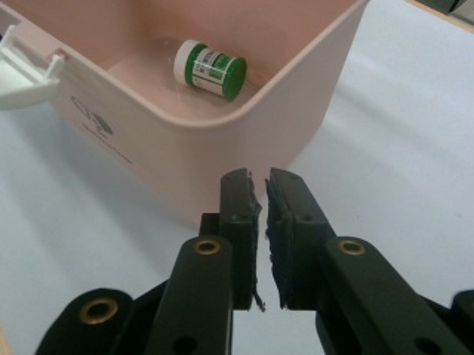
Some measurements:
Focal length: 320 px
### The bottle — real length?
Approx. 6.4 cm

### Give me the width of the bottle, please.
Approx. 3.3 cm

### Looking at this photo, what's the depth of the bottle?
Approx. 28.3 cm

